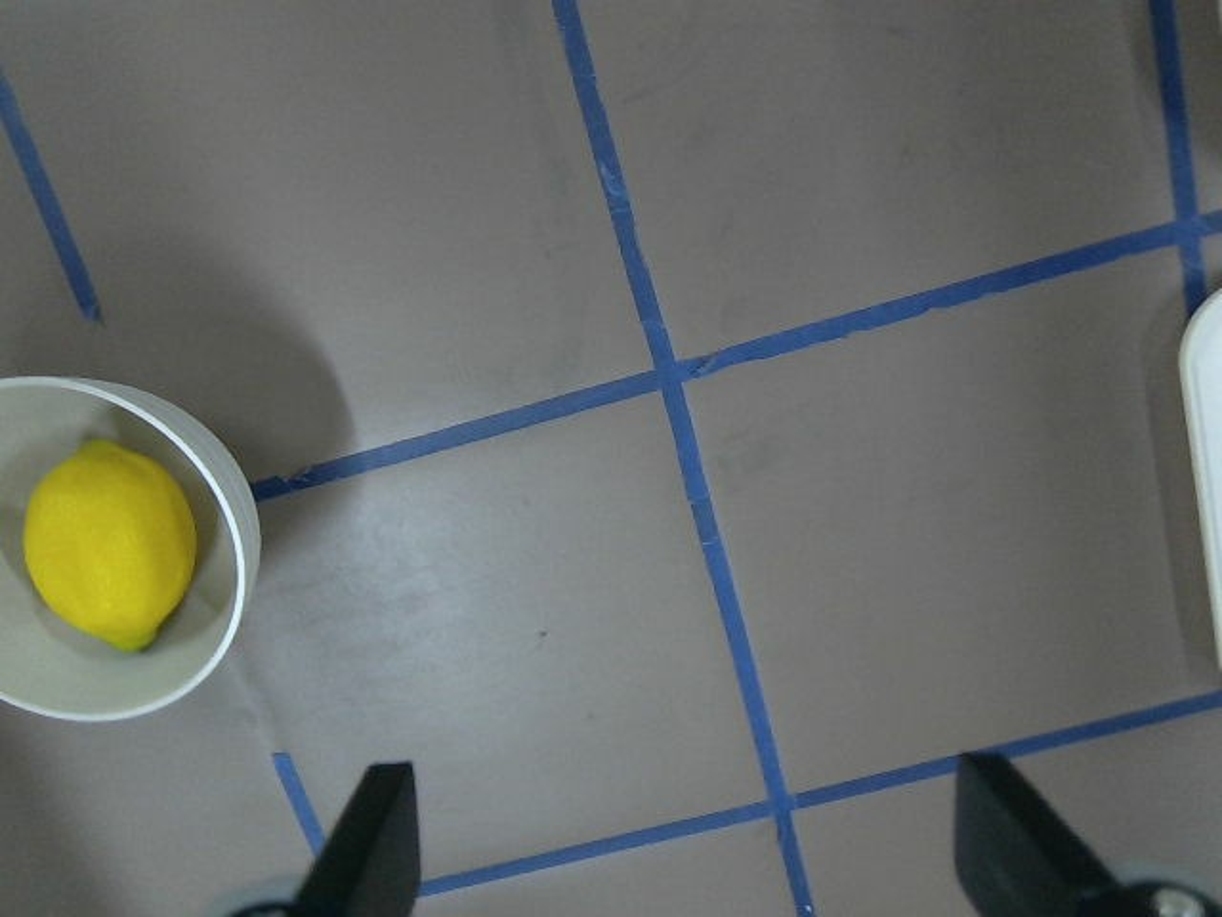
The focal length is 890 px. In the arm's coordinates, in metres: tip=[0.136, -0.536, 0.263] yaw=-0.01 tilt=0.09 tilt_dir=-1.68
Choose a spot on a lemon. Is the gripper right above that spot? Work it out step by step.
Lemon: at (107, 516)
Going straight down, the gripper lands at: (645, 469)
Gap right in the image ≈ -0.228 m
Gap up in the image ≈ -0.004 m
Image right, in the arm's axes = (cos(yaw), sin(yaw)) = (cos(-0.01), sin(-0.01)) = (1.000, -0.010)
Image up, in the arm's axes = (-sin(yaw), cos(yaw)) = (0.010, 1.000)
Move = gap right × image right + gap up × image up = -0.228 × (1.000, -0.010) + (-0.004) × (0.010, 1.000) = (-0.228, -0.002) m
Target = tip + move = (0.136, -0.536) + (-0.228, -0.002) = (-0.092, -0.538) m
Length of the move = √((-0.228)² + (-0.002)²) = 0.228 m
Lined up (within 0.02 m)? 0.228 ≥ 0.02, so no
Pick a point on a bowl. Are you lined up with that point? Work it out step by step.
Bowl: at (62, 673)
Going straight down, the gripper lands at: (645, 469)
Gap right in the image ≈ -0.264 m
Gap up in the image ≈ -0.079 m
Image right, in the arm's axes = (cos(yaw), sin(yaw)) = (cos(-0.01), sin(-0.01)) = (1.000, -0.010)
Image up, in the arm's axes = (-sin(yaw), cos(yaw)) = (0.010, 1.000)
Move = gap right × image right + gap up × image up = -0.264 × (1.000, -0.010) + (-0.079) × (0.010, 1.000) = (-0.265, -0.076) m
Target = tip + move = (0.136, -0.536) + (-0.265, -0.076) = (-0.129, -0.612) m
Length of the move = √((-0.265)² + (-0.076)²) = 0.276 m
Lined up (within 0.02 m)? 0.276 ≥ 0.02, so no
